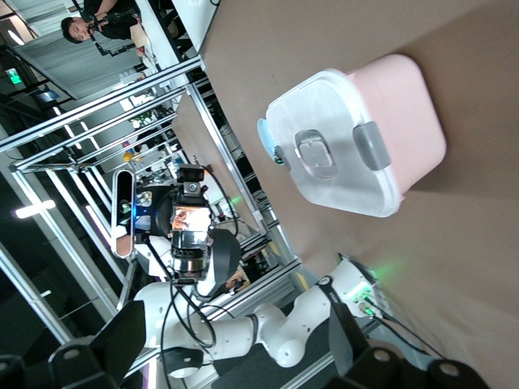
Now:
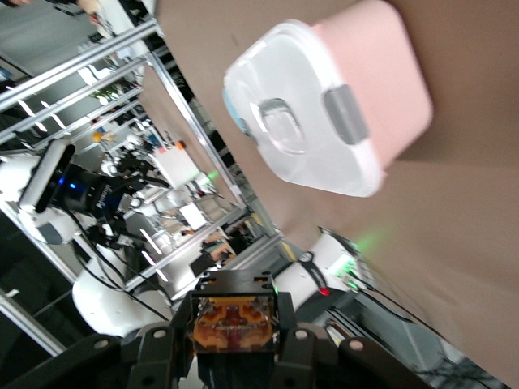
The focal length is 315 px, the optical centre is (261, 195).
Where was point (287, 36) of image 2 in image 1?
[326, 81]
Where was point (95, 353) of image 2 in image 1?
on the gripper
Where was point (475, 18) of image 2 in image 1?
[480, 75]
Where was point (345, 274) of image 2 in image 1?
[362, 300]
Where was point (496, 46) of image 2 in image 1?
[498, 98]
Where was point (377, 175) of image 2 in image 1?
[397, 198]
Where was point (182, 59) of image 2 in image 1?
[220, 91]
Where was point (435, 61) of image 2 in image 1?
[449, 106]
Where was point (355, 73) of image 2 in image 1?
[381, 113]
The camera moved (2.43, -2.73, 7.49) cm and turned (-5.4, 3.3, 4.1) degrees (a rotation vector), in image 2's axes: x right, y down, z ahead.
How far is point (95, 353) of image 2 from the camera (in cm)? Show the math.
Match in image 1: it moves with the camera, so can't triangulate
Depth ≈ 10.4 cm
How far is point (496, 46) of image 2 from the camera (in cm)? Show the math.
Match in image 1: (498, 98)
Lens distortion: small
Corrected for the turn = (498, 98) rotated by (5.4, -3.3, -4.1) degrees = (470, 53)
Shift in x = 470 − 496 = -26 px
Pixels from centre = 470 − 261 = 209 px
Depth = (focal length × move right − pixels from centre × move ahead) ÷ shift = (315 × 2.43 − 209 × 7.49) ÷ (-26) = (765.45 − 1565.41) ÷ (-26) = -799.96 ÷ (-26) = 30.8 cm
